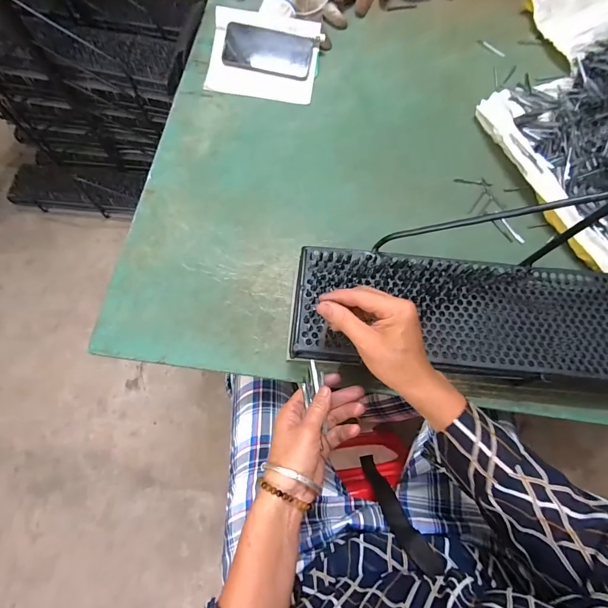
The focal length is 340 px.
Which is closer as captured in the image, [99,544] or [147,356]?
[147,356]

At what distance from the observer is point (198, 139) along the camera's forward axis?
0.589 m

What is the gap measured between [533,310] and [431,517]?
0.972ft

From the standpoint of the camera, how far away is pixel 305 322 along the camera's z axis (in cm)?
41.7

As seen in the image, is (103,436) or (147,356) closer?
(147,356)

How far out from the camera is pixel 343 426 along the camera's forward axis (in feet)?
1.205

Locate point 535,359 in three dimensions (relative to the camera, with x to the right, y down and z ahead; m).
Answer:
(0.284, 0.068, 0.420)

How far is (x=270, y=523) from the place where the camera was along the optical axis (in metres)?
0.303

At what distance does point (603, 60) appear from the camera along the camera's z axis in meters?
0.634

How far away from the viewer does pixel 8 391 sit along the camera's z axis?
101.2 centimetres

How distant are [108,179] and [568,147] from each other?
1319mm

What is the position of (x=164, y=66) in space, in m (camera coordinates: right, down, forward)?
(-0.365, -0.620, 0.894)

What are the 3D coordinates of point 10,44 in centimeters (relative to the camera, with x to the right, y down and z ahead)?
(-74.4, -65.8, 86.7)

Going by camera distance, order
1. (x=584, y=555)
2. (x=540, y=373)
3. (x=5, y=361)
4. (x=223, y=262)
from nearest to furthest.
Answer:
(x=584, y=555) → (x=540, y=373) → (x=223, y=262) → (x=5, y=361)

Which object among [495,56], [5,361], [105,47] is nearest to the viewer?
[495,56]

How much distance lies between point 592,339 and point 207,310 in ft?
1.672

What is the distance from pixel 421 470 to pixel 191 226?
502mm

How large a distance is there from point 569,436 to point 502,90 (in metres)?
0.983

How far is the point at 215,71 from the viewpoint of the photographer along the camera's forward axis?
0.641 m

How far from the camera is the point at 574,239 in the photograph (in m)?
0.535

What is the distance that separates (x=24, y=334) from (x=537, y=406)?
4.350ft

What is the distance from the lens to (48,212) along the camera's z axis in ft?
3.954

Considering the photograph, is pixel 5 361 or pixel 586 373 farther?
pixel 5 361
